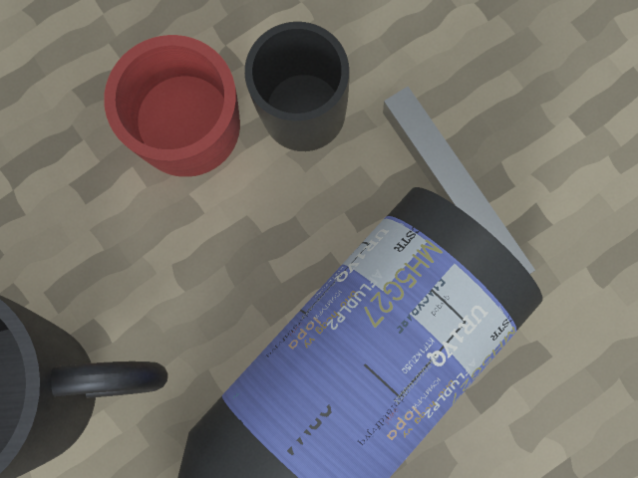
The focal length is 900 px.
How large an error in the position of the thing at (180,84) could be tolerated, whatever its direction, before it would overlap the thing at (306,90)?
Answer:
5mm
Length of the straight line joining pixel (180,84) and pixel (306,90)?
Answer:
53mm
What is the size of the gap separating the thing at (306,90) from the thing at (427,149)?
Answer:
15mm
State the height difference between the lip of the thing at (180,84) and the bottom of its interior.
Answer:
28mm
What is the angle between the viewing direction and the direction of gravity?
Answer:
11°
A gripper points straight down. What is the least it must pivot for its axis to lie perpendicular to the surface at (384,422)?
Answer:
33°
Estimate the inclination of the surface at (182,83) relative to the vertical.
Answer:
90°
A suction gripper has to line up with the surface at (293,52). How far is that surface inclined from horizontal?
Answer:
88°
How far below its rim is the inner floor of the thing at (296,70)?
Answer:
45mm
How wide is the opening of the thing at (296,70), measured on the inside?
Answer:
34mm
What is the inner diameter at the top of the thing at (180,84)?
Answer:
42mm
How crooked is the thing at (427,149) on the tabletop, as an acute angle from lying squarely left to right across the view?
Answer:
57°
